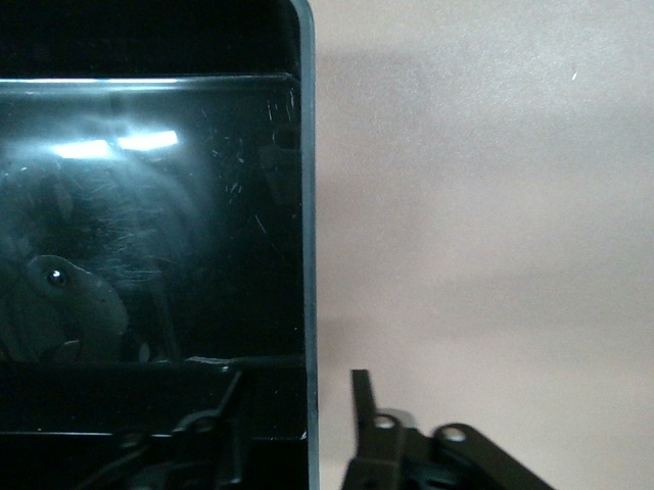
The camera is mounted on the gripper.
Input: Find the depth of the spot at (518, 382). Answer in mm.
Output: 243 millimeters.
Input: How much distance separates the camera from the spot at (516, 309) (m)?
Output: 0.231 meters.
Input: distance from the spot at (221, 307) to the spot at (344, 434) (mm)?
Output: 118 millimeters.
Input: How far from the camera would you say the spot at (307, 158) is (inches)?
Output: 4.4 inches.
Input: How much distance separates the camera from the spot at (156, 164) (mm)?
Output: 201 millimeters.
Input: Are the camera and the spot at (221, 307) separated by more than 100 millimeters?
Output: Yes.
